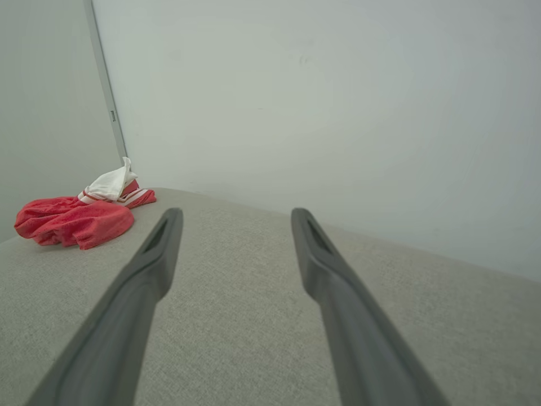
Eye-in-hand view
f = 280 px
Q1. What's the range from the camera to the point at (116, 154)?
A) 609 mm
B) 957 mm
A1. B

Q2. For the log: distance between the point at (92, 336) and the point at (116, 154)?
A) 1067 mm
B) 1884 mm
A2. A

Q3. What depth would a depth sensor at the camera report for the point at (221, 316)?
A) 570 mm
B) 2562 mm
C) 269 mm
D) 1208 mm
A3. C

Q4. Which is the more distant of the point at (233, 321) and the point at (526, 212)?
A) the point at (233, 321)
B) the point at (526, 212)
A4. B

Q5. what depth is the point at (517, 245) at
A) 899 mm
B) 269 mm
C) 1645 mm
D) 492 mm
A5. D

